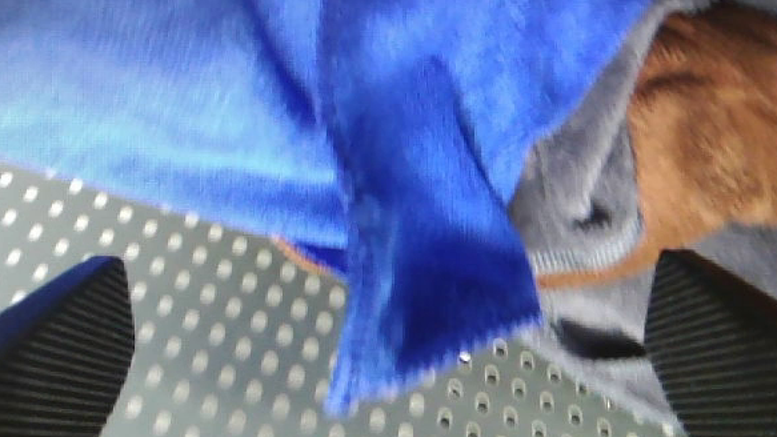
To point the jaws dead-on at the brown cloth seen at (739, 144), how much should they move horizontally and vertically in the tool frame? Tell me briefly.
I'd say 0.080 m to the right and 0.015 m up.
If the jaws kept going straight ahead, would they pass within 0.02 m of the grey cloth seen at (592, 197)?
Nope.
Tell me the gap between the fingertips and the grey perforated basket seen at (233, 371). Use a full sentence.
The fingertips are 0.121 m from the grey perforated basket seen at (233, 371).
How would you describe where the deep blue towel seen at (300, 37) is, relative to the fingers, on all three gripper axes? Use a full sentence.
Travel 0.019 m to the left, 0.040 m up and 0.040 m forward.
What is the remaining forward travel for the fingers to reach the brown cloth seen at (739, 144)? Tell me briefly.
0.037 m.
